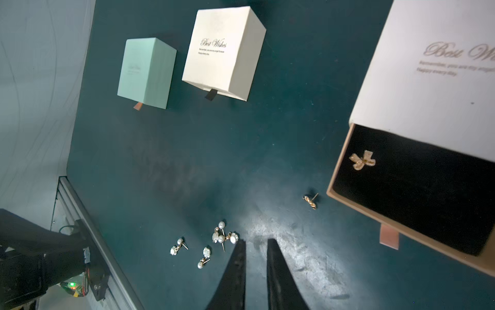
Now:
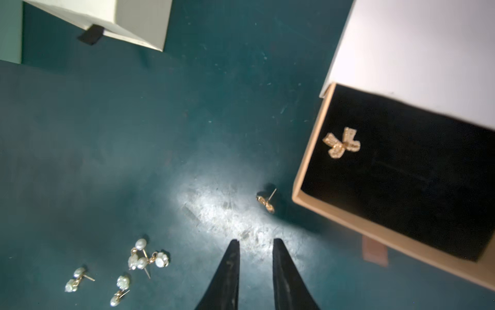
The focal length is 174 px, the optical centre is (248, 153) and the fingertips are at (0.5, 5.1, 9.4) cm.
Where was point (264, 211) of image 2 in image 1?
[309, 208]
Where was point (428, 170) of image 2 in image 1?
[431, 182]
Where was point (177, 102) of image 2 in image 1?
[252, 132]
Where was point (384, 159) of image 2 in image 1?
[395, 173]
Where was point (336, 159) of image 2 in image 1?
[358, 170]
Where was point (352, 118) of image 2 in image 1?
[369, 144]
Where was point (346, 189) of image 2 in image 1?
[366, 191]
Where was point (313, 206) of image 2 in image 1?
[341, 199]
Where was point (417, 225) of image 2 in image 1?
[423, 222]
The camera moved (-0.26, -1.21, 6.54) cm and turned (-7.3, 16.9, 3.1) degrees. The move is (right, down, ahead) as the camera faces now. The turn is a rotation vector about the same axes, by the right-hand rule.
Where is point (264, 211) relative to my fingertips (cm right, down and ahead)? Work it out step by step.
Match in image 1: (309, 208)
Lens distortion: small
Without the rotation = (309, 208) rotated by (7.3, -16.9, -3.1) degrees = (256, 180)
Parallax in y = 180 - 211 = -31 px
Pixels from centre = 180 - 153 = 27 px
Depth = (focal length · move down - pixels from centre · move ahead) / parallax = (174 · (-1.21) - 27 · 6.54) / (-31) = (-210.54 - 176.58) / (-31) = -387.12 / (-31) = 12.5 cm
Right of the camera ≈ 1.2 cm
Down from the camera ≈ 3.9 cm
Offset = (right, down, depth) - fingertips = (1.2, 3.9, 12.5) - (0.5, 5.1, 9.4) = (0.7, -1.2, 3.1) cm
Would closing now pinch that exact spot? no
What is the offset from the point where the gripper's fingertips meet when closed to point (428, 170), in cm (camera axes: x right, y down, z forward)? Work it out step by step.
Match in image 1: (431, 182)
Lens distortion: small
Without the rotation = (431, 182) rotated by (7.3, -16.9, -3.1) degrees = (346, 149)
Parallax in x = 346 - 428 = -82 px
Pixels from centre = 346 - 248 = 98 px
Depth = (focal length · move right - pixels from centre · move ahead) / parallax = (174 · (-0.26) - 98 · 6.54) / (-82) = (-45.24 - 640.92) / (-82) = -686.16 / (-82) = 8.4 cm
Right of the camera = (x - centre x) · depth / focal length = (428 - 248) · 8.4 / 174 = 8.7 cm
Down from the camera = (y - centre y) · depth / focal length = (170 - 153) · 8.4 / 174 = 0.8 cm
Offset = (right, down, depth) - fingertips = (8.7, 0.8, 8.4) - (0.5, 5.1, 9.4) = (8.2, -4.3, -1.0) cm
Would closing now pinch that exact spot? no
